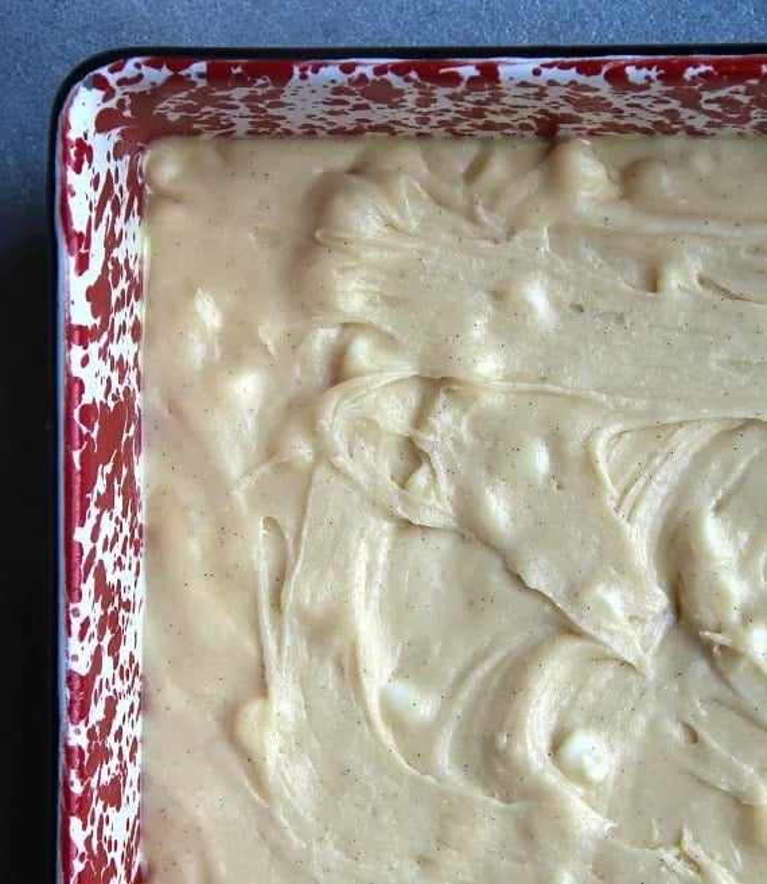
How broad is the white chocolate chip at x=584, y=758, in millimeters? A rough figure will do.
I'd say 9mm.
I want to know how far the white chocolate chip at x=584, y=758 is from the camera. In millimeters, please. A rough figure will do.
I'd estimate 300mm.
